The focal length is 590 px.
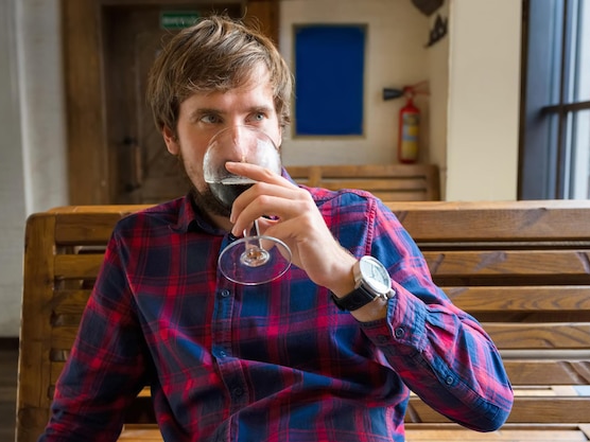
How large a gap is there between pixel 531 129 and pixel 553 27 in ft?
1.39

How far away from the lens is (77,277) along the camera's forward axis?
49.8 inches

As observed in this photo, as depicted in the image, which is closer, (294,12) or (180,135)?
(180,135)

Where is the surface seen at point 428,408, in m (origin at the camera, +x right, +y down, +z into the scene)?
(0.28, 0.40, 1.25)

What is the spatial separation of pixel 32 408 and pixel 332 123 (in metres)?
2.34

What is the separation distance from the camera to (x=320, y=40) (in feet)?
10.6

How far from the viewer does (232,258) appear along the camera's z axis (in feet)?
2.98

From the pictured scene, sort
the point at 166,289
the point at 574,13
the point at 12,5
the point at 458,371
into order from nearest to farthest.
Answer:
the point at 458,371
the point at 166,289
the point at 574,13
the point at 12,5

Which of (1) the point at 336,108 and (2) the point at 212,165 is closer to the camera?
(2) the point at 212,165

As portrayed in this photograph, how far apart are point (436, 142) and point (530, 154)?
1.99 ft

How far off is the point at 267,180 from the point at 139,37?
9.80 ft

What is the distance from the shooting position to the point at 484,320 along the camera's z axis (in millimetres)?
1272

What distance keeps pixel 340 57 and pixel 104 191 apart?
5.03 ft

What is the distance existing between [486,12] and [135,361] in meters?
2.26

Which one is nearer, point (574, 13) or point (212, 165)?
point (212, 165)

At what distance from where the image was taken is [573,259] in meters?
1.21

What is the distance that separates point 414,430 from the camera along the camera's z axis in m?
1.33

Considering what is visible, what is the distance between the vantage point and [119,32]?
3457 mm

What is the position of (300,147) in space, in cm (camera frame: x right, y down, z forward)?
(3, -41, 330)

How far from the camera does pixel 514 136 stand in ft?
8.44

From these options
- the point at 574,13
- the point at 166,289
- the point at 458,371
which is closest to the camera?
the point at 458,371

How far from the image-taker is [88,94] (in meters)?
3.32

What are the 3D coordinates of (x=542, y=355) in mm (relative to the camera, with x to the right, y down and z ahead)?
(549, 298, 1298)
